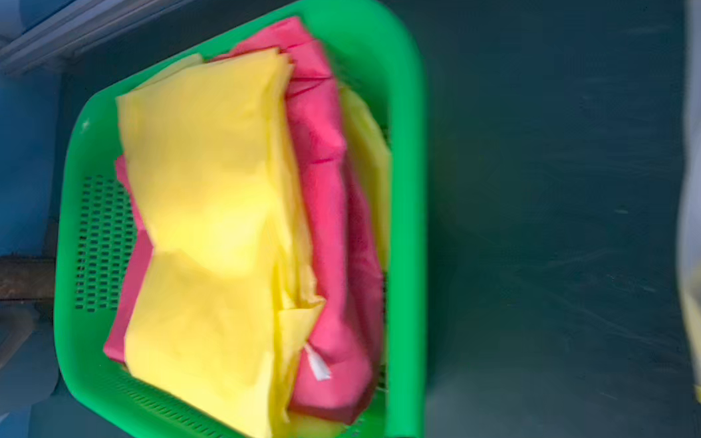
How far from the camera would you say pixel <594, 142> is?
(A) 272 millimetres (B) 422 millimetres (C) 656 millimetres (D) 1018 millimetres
(A) 272 millimetres
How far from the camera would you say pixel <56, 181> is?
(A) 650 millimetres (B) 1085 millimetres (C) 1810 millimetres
(A) 650 millimetres
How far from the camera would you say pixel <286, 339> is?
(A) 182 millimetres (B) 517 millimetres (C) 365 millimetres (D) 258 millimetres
(D) 258 millimetres
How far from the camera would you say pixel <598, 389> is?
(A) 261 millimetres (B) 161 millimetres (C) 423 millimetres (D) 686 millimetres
(A) 261 millimetres
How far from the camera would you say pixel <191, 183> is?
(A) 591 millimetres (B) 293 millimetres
(B) 293 millimetres
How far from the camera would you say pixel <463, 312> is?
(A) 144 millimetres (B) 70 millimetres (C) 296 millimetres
(C) 296 millimetres
